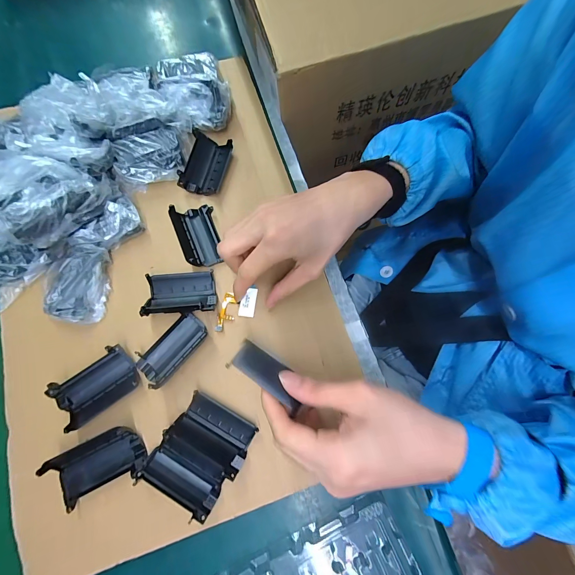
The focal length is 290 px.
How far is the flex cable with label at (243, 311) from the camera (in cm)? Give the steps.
Endpoints: (255, 286), (215, 331)
Real size ≈ 6.3 cm
Size in the image = sqrt((255 - 215)^2 + (331 - 286)^2) = 60 px
Distance = focal length * real size / size in the image = 290 * 6.3 / 60 = 30.4 cm
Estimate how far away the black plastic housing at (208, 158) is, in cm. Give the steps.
Endpoints: (210, 138), (192, 193)
Real size ≈ 6.9 cm
Size in the image = sqrt((210 - 192)^2 + (193 - 138)^2) = 58 px
Distance = focal length * real size / size in the image = 290 * 6.9 / 58 = 34.5 cm
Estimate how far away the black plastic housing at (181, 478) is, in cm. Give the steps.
Endpoints: (146, 459), (217, 500)
Real size ≈ 7.1 cm
Size in the image = sqrt((217 - 146)^2 + (500 - 459)^2) = 82 px
Distance = focal length * real size / size in the image = 290 * 7.1 / 82 = 25.1 cm
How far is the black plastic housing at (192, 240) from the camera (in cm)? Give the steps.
Endpoints: (192, 208), (205, 267)
Real size ≈ 6.6 cm
Size in the image = sqrt((205 - 192)^2 + (267 - 208)^2) = 60 px
Distance = focal length * real size / size in the image = 290 * 6.6 / 60 = 31.9 cm
